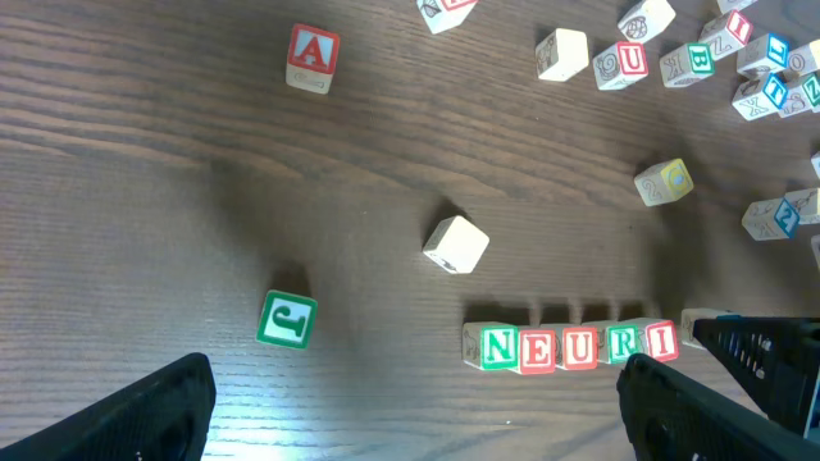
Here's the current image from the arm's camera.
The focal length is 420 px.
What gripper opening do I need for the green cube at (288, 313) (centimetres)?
It's about 3.0 cm across.
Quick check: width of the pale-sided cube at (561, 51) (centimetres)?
That'd be about 4.2 cm.
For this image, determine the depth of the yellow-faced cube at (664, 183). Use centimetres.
Around 35.7 cm.
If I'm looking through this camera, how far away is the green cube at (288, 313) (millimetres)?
The green cube at (288, 313) sits about 248 mm away.
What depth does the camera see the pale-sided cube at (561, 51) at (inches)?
Maybe 13.1 in.
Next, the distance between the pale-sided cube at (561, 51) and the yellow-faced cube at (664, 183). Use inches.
It's about 5.7 in.
